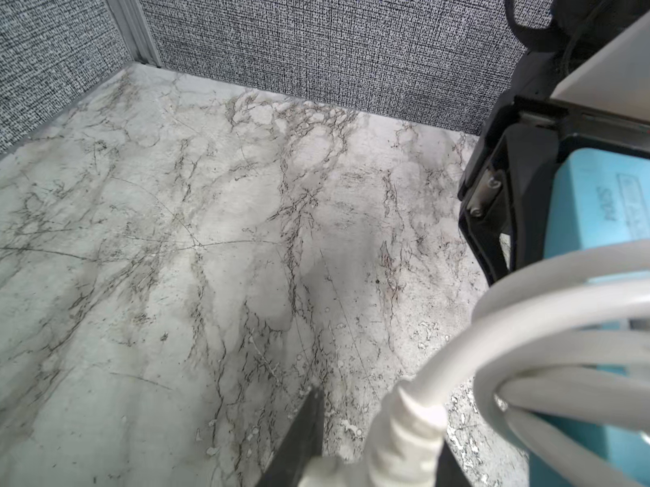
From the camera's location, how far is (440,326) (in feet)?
0.944

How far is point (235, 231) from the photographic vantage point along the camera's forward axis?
34.5 cm

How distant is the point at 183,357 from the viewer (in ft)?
0.858

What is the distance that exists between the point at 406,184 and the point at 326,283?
0.691 ft

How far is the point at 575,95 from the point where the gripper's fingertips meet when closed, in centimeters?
15.6

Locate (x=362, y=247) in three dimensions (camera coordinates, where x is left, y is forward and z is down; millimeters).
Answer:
(-50, 343, 5)

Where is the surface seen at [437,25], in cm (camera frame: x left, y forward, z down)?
(-20.3, 47.1, -36.5)

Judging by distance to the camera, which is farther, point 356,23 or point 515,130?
point 356,23

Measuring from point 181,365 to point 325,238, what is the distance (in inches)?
7.44

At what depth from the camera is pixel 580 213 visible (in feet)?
0.243

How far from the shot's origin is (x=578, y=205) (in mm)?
76

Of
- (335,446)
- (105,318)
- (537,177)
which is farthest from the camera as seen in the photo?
(105,318)

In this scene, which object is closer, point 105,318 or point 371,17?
point 105,318

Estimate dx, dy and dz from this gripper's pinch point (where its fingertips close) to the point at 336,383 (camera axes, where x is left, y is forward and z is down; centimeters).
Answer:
(0.0, 15.9, 7.0)

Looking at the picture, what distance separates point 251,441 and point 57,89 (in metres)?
0.552

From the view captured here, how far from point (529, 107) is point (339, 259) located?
0.785 ft

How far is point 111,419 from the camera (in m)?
0.234

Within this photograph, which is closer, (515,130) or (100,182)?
(515,130)

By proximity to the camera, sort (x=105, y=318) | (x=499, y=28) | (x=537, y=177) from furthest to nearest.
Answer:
1. (x=499, y=28)
2. (x=105, y=318)
3. (x=537, y=177)

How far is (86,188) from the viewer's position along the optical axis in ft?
1.208

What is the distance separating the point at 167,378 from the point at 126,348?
0.049m

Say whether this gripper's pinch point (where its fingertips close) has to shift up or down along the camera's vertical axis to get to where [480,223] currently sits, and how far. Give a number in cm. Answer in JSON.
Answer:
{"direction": "up", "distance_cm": 6.2}

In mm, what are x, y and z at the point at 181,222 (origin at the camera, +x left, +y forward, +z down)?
(167, 348, -23)

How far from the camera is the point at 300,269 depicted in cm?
32.0

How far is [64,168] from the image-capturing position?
0.384 meters

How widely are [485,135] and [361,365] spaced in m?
0.214

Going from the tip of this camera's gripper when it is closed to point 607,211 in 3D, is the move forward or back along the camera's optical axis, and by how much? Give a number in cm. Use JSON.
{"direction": "back", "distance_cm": 2.0}
